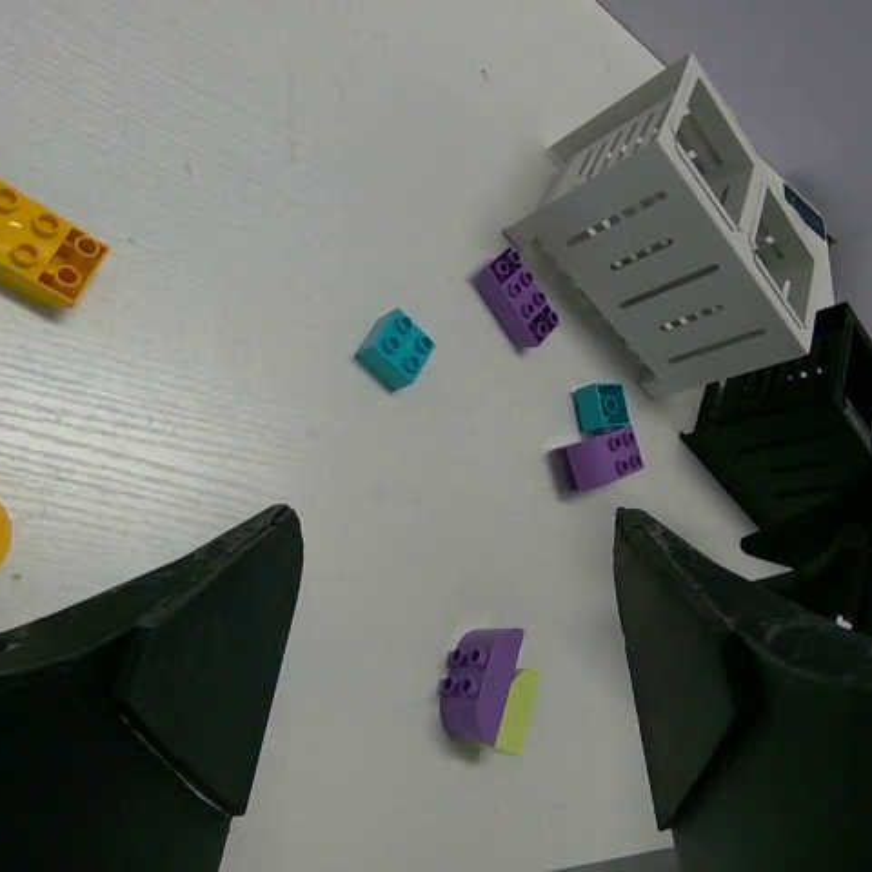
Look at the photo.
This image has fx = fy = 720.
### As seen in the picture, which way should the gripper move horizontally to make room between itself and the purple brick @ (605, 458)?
left

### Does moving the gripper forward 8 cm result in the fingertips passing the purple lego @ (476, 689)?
yes

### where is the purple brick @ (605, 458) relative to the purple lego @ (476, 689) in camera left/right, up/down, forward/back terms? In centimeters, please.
right by 8.4 cm, up by 11.9 cm and forward by 9.3 cm

